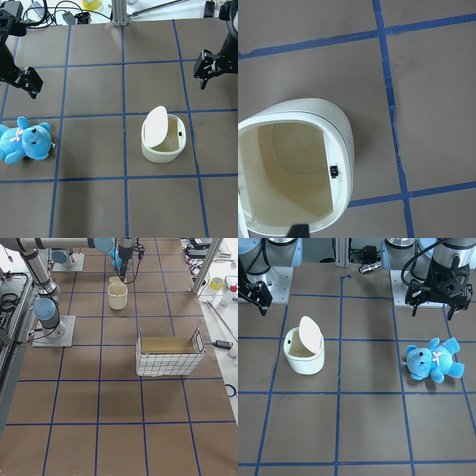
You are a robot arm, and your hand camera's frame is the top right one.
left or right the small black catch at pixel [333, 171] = left
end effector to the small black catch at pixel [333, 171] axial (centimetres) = 16.4
